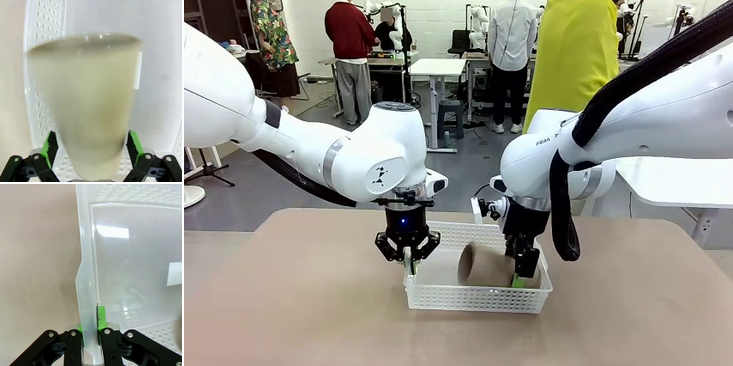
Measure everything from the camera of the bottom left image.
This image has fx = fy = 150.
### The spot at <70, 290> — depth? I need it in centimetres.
Roughly 20.6 centimetres from the viewpoint.

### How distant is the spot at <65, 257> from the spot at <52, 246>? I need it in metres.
My estimate is 0.023 metres.

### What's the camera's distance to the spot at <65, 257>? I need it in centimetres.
Its depth is about 19.0 centimetres.

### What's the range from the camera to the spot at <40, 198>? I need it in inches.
Roughly 6.4 inches.

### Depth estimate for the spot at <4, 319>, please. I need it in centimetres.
The spot at <4, 319> sits about 22.3 centimetres away.

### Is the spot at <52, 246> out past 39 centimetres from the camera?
nope

